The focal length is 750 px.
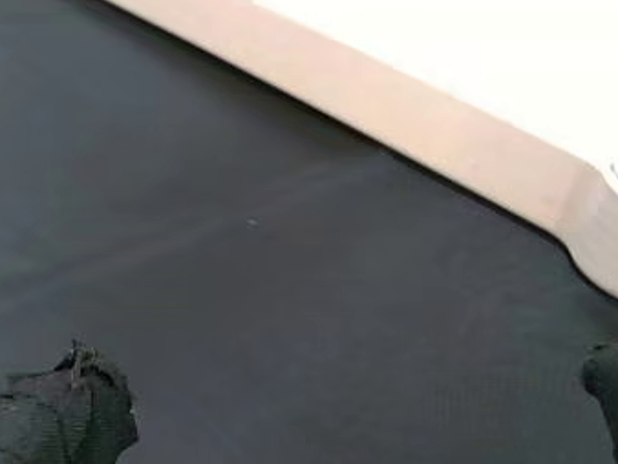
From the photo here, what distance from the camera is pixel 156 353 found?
184 mm

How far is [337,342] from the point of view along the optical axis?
0.652 ft

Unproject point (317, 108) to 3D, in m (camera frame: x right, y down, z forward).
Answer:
(0.003, -0.051, 0.318)

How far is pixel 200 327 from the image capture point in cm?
19.5

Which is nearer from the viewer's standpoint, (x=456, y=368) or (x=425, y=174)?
(x=456, y=368)

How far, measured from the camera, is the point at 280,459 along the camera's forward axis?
0.537 feet

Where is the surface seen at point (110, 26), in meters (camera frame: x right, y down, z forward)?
(-0.092, -0.095, 0.353)

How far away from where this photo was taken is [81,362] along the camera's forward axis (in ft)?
0.292

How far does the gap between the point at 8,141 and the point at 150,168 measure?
5.0 cm

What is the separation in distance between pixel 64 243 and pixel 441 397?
0.115 meters

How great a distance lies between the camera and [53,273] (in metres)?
0.204

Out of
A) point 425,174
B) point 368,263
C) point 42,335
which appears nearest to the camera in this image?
point 42,335

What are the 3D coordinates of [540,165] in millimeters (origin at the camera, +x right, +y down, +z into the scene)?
(83, -24, 269)

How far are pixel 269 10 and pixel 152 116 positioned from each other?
0.081 meters

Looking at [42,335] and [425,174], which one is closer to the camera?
[42,335]

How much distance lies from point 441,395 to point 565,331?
52 mm

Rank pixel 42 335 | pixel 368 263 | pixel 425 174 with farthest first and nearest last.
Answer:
1. pixel 425 174
2. pixel 368 263
3. pixel 42 335

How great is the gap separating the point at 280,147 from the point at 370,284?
0.082 m

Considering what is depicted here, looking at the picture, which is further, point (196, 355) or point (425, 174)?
point (425, 174)

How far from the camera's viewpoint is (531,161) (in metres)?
0.271

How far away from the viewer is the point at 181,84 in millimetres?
313

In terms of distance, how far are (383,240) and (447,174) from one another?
0.060m

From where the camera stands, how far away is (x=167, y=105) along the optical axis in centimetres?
29.7
